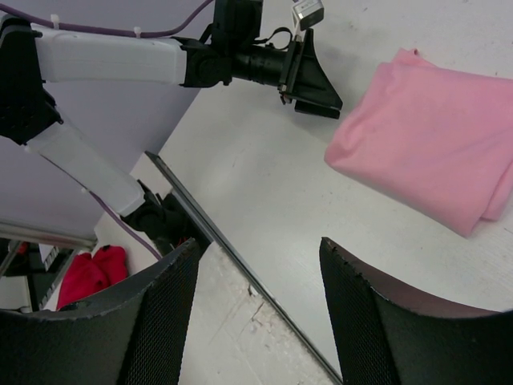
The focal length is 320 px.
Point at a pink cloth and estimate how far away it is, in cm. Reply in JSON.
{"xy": [426, 138], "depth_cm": 41.2}
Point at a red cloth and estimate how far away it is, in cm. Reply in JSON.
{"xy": [90, 274], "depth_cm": 70.2}
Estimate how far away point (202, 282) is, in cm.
59.6
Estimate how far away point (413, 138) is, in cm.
42.1
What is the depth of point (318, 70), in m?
0.462
